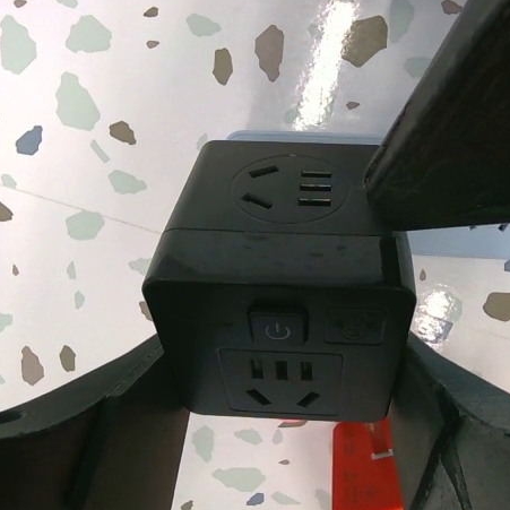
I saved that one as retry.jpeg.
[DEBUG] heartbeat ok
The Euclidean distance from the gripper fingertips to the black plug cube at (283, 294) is 5.9 centimeters.
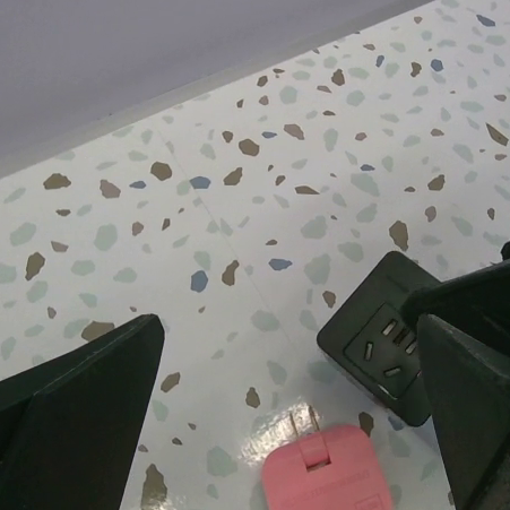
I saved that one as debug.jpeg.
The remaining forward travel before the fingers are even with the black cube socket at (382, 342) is 2.3 centimeters.
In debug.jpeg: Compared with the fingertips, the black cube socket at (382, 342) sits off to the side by 4.1 centimeters right.
